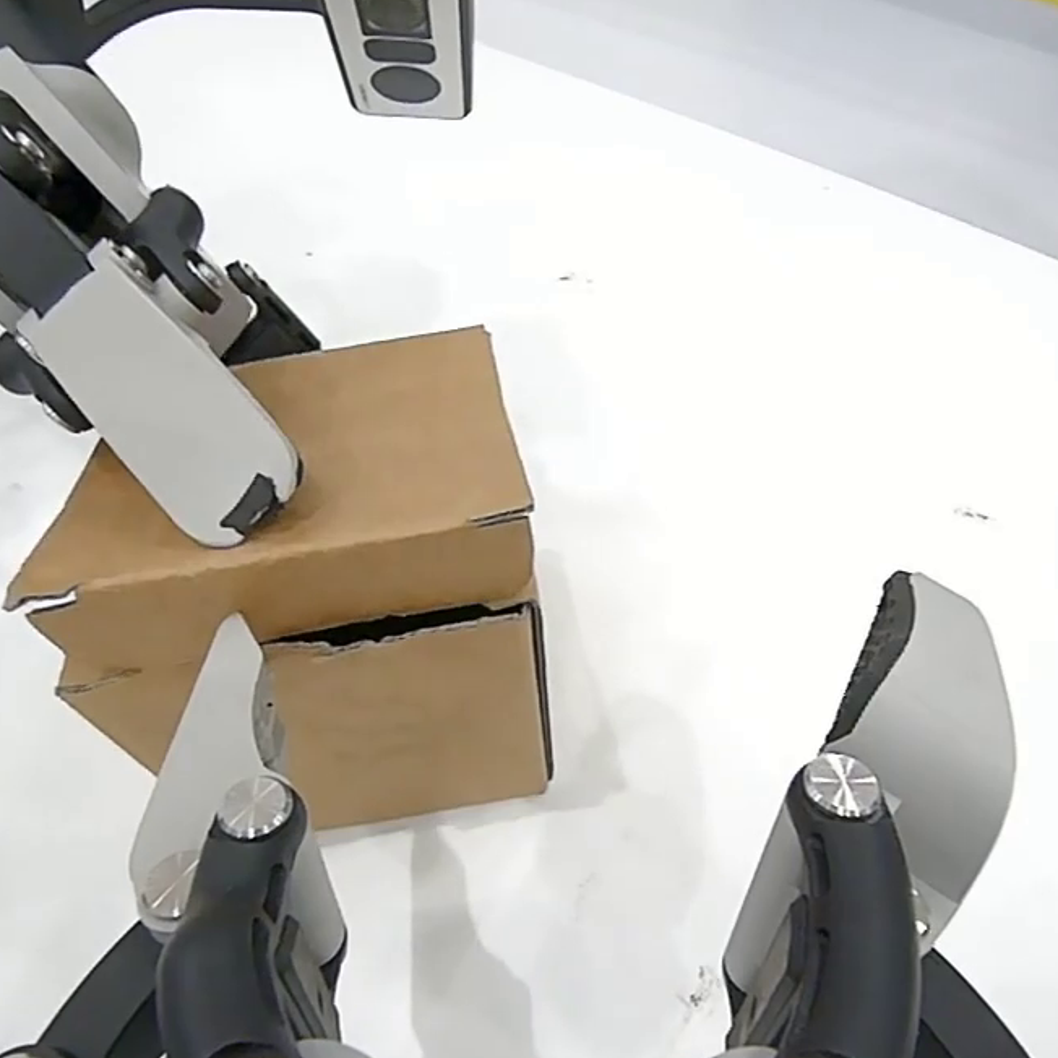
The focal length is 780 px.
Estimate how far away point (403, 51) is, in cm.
18.8
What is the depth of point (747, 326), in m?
0.29
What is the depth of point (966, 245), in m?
0.32
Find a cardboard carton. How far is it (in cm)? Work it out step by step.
Position in the image: (387, 594)
Endpoints: (48, 639), (533, 554)
Size in pixels = √((533 − 48)² + (639 − 554)²) = 492 px
Real size ≈ 7.6 cm
Depth = focal length × real size ÷ size in pixels = 780 × 7.6 ÷ 492 = 12.0 cm
